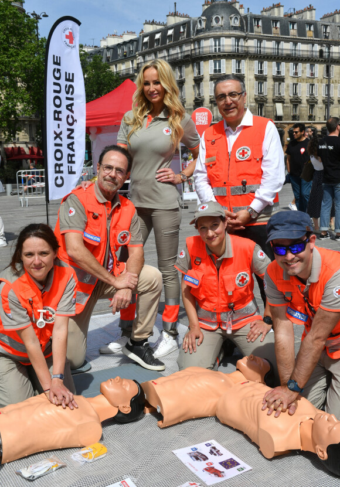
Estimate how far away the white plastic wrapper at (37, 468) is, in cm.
234.0
